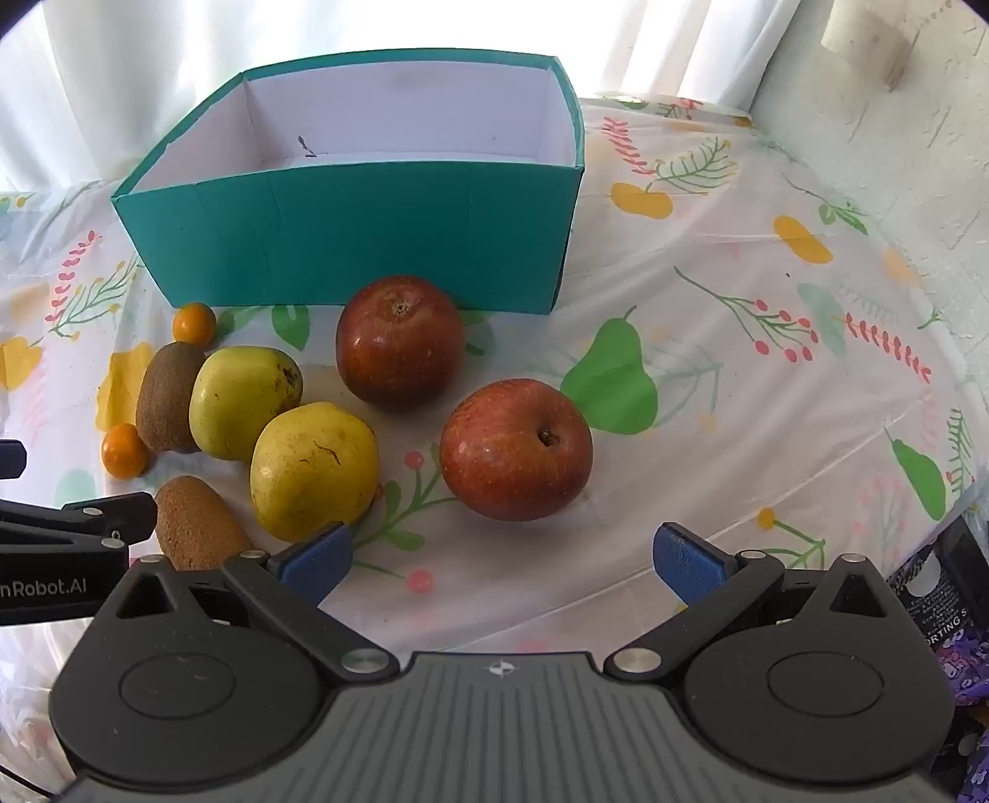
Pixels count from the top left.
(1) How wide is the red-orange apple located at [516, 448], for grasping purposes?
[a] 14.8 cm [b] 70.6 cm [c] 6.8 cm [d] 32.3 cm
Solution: [c] 6.8 cm
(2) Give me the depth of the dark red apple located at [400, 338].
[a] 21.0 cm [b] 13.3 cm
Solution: [a] 21.0 cm
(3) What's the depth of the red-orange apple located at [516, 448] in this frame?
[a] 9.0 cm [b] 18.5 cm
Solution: [b] 18.5 cm
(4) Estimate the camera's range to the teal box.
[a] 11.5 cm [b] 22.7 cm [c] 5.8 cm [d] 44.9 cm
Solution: [b] 22.7 cm
